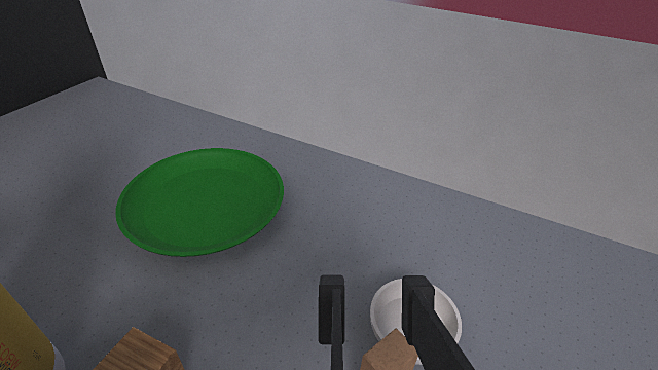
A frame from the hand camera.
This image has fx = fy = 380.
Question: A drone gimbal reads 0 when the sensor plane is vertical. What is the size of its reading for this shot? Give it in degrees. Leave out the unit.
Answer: 40

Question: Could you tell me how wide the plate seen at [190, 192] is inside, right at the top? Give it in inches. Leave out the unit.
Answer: 5.2

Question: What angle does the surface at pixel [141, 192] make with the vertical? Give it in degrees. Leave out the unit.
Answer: 58

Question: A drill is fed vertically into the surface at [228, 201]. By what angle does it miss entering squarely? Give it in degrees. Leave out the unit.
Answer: 0

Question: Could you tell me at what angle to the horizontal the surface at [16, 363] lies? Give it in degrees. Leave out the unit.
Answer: 90

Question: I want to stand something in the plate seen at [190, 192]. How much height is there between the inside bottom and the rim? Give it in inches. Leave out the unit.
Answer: 0.4

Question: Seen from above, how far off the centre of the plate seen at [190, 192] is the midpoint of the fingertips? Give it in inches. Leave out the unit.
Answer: 7.9

